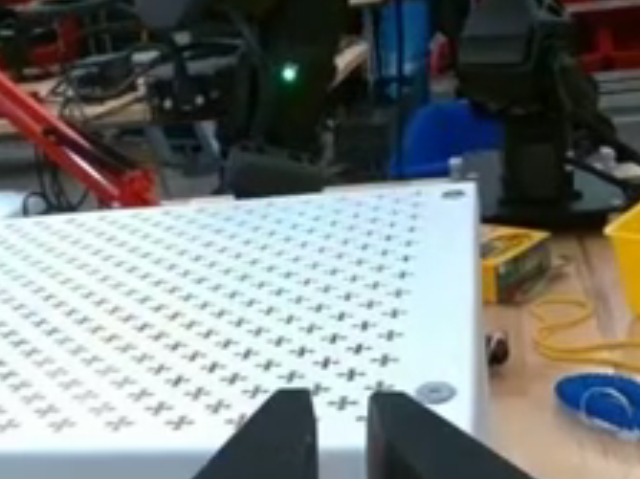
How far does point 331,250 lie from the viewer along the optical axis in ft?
1.159

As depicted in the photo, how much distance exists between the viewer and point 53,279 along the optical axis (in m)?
0.359

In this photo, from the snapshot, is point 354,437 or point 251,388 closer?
point 354,437

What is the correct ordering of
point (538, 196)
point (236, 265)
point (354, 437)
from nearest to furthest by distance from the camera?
point (354, 437), point (236, 265), point (538, 196)

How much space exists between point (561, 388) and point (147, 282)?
0.816 ft

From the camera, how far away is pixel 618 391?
1.578 feet

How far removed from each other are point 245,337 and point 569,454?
229mm

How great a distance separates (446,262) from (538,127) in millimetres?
435

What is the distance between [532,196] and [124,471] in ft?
1.877

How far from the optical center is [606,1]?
12.132ft

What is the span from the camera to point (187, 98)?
56.2cm

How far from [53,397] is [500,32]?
20.61 inches

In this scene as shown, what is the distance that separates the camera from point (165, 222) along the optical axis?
1.379 feet

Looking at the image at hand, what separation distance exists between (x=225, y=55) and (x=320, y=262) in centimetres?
25.8

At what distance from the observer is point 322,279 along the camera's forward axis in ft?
1.060

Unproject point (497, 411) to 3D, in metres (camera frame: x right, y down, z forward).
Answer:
(0.093, 0.091, 0.495)

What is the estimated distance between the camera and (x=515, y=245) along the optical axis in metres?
0.671

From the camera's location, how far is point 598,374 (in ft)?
1.704

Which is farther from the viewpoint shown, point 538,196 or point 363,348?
point 538,196

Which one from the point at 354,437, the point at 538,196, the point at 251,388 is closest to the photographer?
the point at 354,437

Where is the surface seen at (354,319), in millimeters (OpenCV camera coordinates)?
(10, 25, 285)

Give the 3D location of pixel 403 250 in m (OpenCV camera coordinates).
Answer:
(0.030, 0.004, 0.343)

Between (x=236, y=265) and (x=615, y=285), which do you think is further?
(x=615, y=285)
